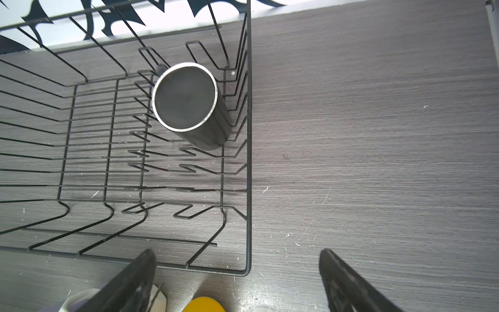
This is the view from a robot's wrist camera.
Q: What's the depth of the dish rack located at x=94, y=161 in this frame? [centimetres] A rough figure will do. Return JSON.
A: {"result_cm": 36}
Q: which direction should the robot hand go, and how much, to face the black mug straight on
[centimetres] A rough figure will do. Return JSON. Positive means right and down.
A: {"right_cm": -6, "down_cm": -4}
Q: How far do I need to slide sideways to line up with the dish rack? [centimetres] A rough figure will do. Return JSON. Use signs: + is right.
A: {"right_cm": -30}
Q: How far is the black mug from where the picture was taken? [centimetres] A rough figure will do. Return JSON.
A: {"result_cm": 20}
